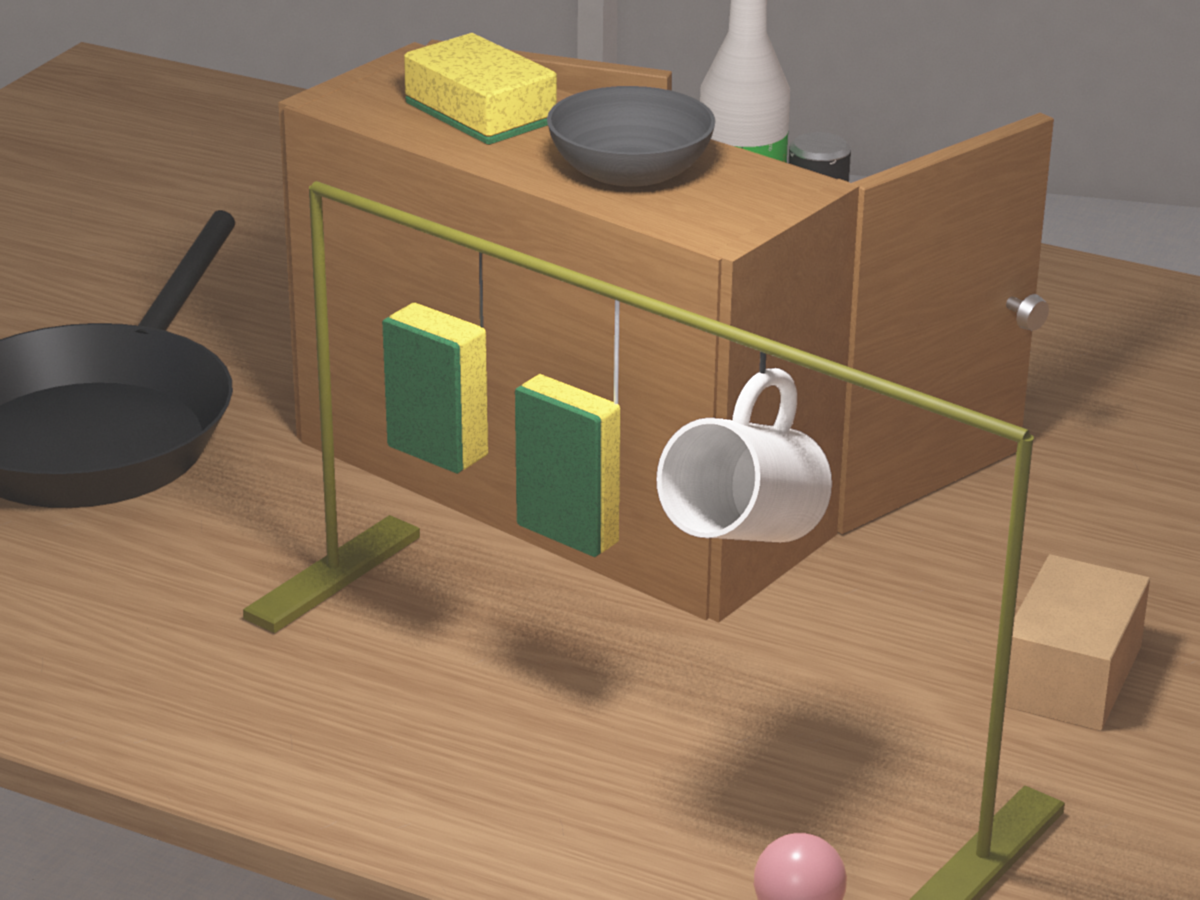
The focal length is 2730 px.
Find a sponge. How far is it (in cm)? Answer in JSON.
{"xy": [435, 387], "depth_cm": 179.8}
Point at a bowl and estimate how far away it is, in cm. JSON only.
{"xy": [630, 133], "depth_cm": 195.6}
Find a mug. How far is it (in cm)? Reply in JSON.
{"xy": [725, 476], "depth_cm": 173.0}
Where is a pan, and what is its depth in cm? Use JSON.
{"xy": [111, 399], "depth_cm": 221.3}
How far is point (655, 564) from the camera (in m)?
1.96
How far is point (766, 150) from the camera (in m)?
2.31
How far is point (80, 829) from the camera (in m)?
2.93
